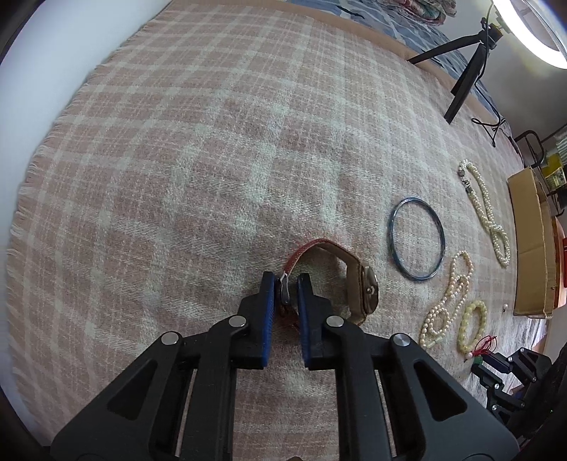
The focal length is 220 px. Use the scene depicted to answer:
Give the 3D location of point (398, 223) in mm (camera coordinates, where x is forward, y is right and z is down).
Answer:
(154, 89, 0)

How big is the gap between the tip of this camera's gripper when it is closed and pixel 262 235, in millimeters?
31

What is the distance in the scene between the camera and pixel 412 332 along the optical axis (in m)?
0.13

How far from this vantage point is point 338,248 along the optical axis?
126 mm

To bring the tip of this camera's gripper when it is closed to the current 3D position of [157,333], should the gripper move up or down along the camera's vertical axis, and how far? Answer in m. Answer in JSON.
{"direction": "down", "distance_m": 0.031}

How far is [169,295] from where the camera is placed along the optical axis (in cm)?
11.0

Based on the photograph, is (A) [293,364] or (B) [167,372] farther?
(A) [293,364]

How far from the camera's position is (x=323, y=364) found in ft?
0.20

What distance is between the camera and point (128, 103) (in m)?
0.13

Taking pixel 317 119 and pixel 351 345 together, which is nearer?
pixel 351 345

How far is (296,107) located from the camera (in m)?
0.16

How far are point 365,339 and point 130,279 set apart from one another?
0.13 metres

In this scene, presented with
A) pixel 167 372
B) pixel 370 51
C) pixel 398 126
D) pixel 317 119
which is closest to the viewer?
pixel 167 372

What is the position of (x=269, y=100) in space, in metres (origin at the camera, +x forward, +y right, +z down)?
(0.159, -0.012, -0.101)

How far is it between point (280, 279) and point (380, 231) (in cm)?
8.3

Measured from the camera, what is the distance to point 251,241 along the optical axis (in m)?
0.13

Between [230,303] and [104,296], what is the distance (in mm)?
87

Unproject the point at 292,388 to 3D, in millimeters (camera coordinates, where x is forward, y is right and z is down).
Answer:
(110, 6, 104)

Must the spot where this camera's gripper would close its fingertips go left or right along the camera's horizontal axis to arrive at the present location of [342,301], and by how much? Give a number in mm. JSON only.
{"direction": "right", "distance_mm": 37}

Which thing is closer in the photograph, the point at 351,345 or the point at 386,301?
the point at 351,345

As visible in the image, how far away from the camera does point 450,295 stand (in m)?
0.14

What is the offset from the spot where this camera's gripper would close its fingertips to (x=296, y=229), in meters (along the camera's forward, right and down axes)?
(0.005, 0.008, -0.031)

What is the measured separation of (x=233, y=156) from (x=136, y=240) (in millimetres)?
84

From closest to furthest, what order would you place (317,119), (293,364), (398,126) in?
(293,364), (317,119), (398,126)

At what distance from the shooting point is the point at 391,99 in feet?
0.65

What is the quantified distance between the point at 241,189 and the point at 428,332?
0.606 feet

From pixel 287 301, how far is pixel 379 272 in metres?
0.07
